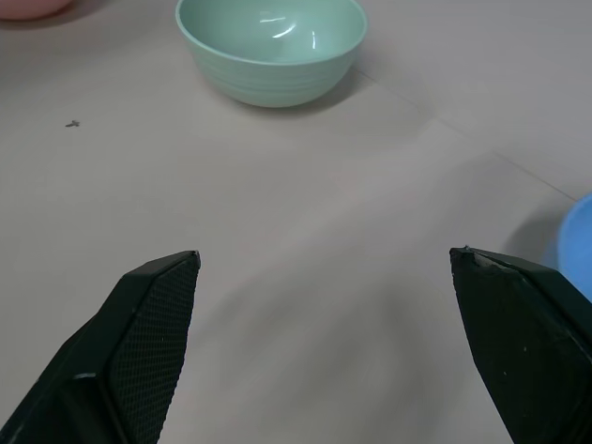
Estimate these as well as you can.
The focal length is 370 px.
**Question:** Farther one, the spot at pixel column 268, row 311 or the spot at pixel column 149, row 328?
**Answer:** spot at pixel column 268, row 311

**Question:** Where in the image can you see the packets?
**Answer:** no packets visible

**Question:** The green bowl is less than 50 cm from camera, true? Reply YES or NO.
**Answer:** YES

**Question:** What is the direct line distance between the spot at pixel column 391, row 59 and the spot at pixel column 345, row 136, in centimetres? Roughly is fine. Just the number.
**Answer:** 12

